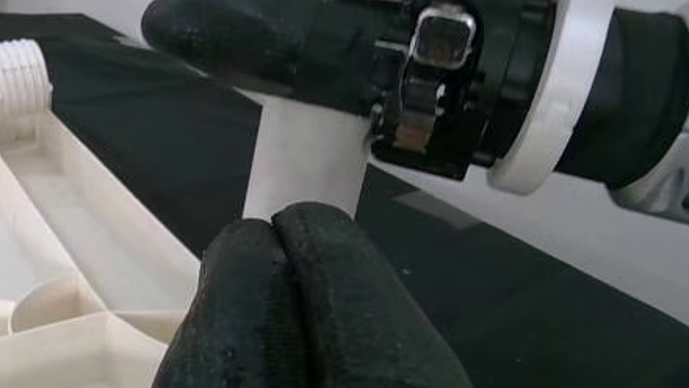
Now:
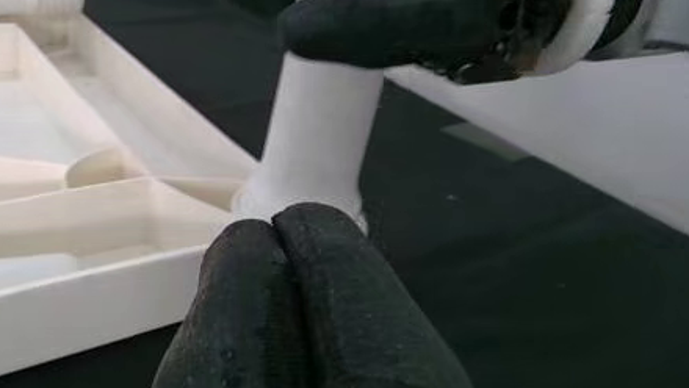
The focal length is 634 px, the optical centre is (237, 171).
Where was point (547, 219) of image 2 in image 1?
[498, 290]
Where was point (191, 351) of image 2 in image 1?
on the gripper
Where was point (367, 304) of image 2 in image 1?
on the gripper
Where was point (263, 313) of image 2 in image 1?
on the gripper
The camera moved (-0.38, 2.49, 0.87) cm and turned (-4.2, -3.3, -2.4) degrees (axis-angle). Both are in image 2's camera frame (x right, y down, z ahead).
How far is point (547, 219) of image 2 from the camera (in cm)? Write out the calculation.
Match in image 1: (498, 290)
Lens distortion: small
Without the rotation = (498, 290) rotated by (4.2, 3.3, 2.4) degrees = (534, 257)
Disparity in y = 257 - 219 = 38 px
Pixels from centre = 257 - 171 = 86 px
Depth = (focal length * move down - pixels from centre * move ahead) / disparity = (634 * 2.49 - 86 * 0.87) / 38 = (1578.66 - 74.82) / 38 = 1503.84 / 38 = 39.6 cm
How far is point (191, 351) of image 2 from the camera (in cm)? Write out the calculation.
Match in image 1: it moves with the camera, so can't triangulate
Depth ≈ 6.7 cm
